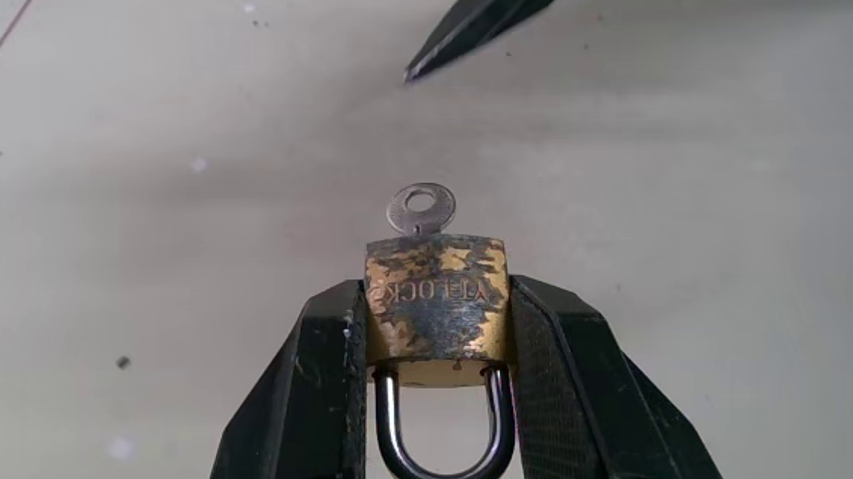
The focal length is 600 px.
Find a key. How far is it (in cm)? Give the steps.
Location: (420, 207)
Endpoints: (387, 209), (455, 209)
Apparent span = 455 − 387 = 68 px
Physical span ≈ 1.2 cm
Distance from the camera = focal length × physical span ÷ apparent span = 600 × 1.2 ÷ 68 = 10.6 cm
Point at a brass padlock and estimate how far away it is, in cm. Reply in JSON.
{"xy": [438, 309], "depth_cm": 9.0}
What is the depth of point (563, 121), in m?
0.20
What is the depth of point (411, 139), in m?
0.20
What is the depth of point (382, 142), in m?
0.20
